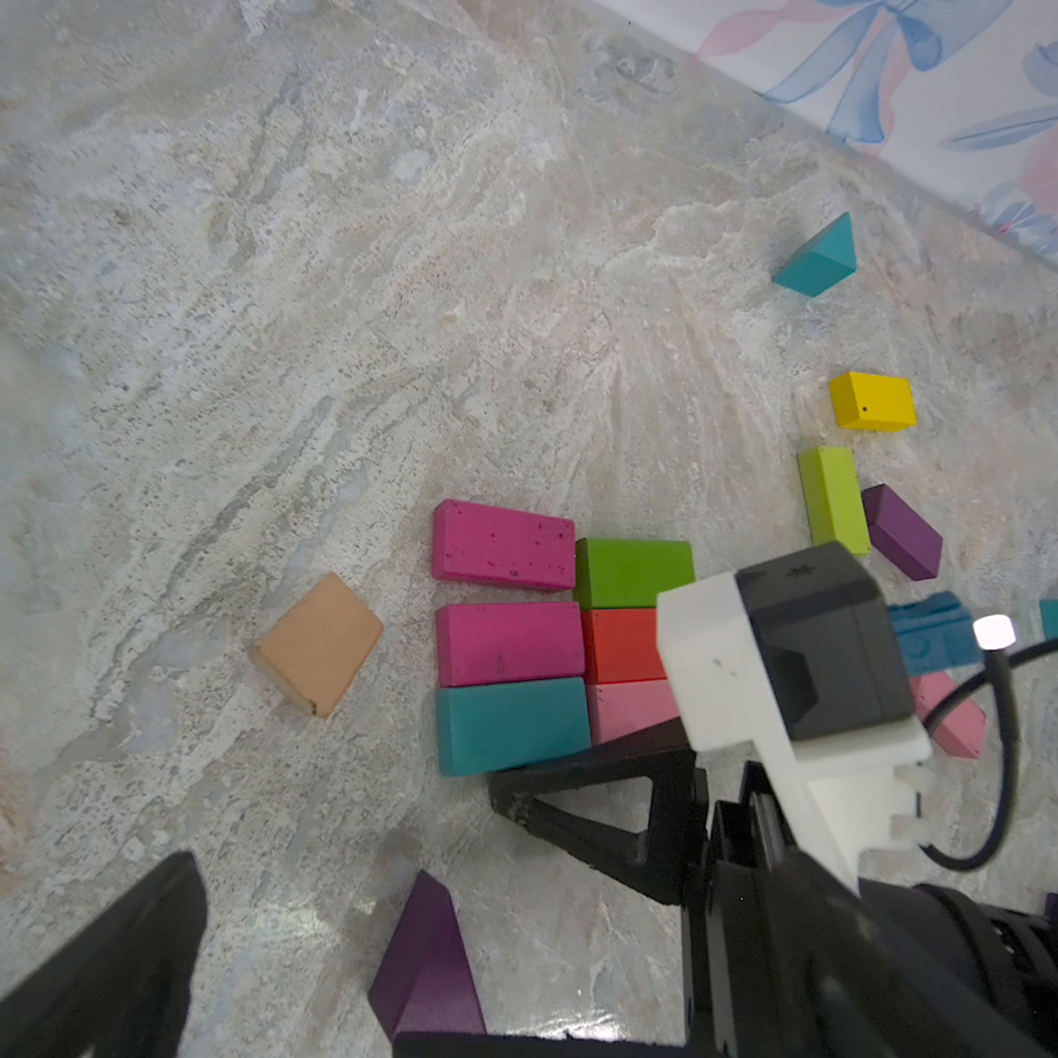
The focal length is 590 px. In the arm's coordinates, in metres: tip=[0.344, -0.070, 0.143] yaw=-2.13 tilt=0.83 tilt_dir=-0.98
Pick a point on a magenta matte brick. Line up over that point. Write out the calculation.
Magenta matte brick: pixel (508, 644)
Spot straight below the gripper: (341, 786)
Gap right in the image ≈ 0.059 m
Gap up in the image ≈ 0.047 m
Image right, in the arm's axes = (cos(yaw), sin(yaw)) = (cos(-2.13), sin(-2.13)) = (-0.531, -0.848)
Image up, in the arm's axes = (-sin(yaw), cos(yaw)) = (0.848, -0.531)
Move = gap right * image right + gap up * image up = 0.059 * (-0.531, -0.848) + 0.047 * (0.848, -0.531) = (0.009, -0.075) m
Goal = tip + move = (0.344, -0.070) + (0.009, -0.075) = (0.353, -0.145) m
Length of the move = sqrt(0.009^2 + (-0.075)^2) = 0.076 m
Lined up before moving (within 0.02 m)? 0.076 >= 0.02, so no
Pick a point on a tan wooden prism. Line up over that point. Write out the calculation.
Tan wooden prism: pixel (317, 644)
Spot straight below the gripper: (341, 786)
Gap right in the image ≈ -0.016 m
Gap up in the image ≈ 0.043 m
Image right, in the arm's axes = (cos(yaw), sin(yaw)) = (cos(-2.13), sin(-2.13)) = (-0.531, -0.848)
Image up, in the arm's axes = (-sin(yaw), cos(yaw)) = (0.848, -0.531)
Move = gap right * image right + gap up * image up = -0.016 * (-0.531, -0.848) + 0.043 * (0.848, -0.531) = (0.045, -0.009) m
Goal = tip + move = (0.344, -0.070) + (0.045, -0.009) = (0.389, -0.079) m
Length of the move = sqrt(0.045^2 + (-0.009)^2) = 0.046 m
Lined up before moving (within 0.02 m)? 0.046 >= 0.02, so no
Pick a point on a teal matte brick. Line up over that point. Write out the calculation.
Teal matte brick: pixel (508, 726)
Spot straight below the gripper: (341, 786)
Gap right in the image ≈ 0.059 m
Gap up in the image ≈ 0.018 m
Image right, in the arm's axes = (cos(yaw), sin(yaw)) = (cos(-2.13), sin(-2.13)) = (-0.531, -0.848)
Image up, in the arm's axes = (-sin(yaw), cos(yaw)) = (0.848, -0.531)
Move = gap right * image right + gap up * image up = 0.059 * (-0.531, -0.848) + 0.018 * (0.848, -0.531) = (-0.016, -0.060) m
Goal = tip + move = (0.344, -0.070) + (-0.016, -0.060) = (0.328, -0.130) m
Length of the move = sqrt((-0.016)^2 + (-0.060)^2) = 0.062 m
Lined up before moving (within 0.02 m)? 0.062 >= 0.02, so no
